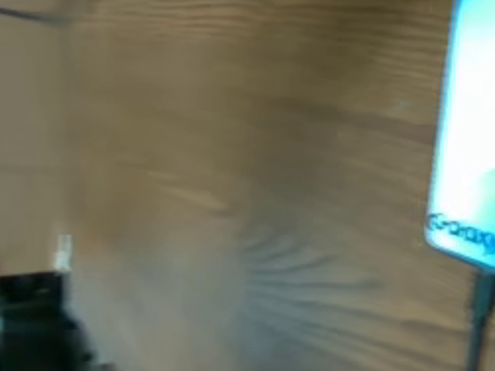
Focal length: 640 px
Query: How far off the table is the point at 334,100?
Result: 0.0 cm
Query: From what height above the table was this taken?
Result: 24.1 cm
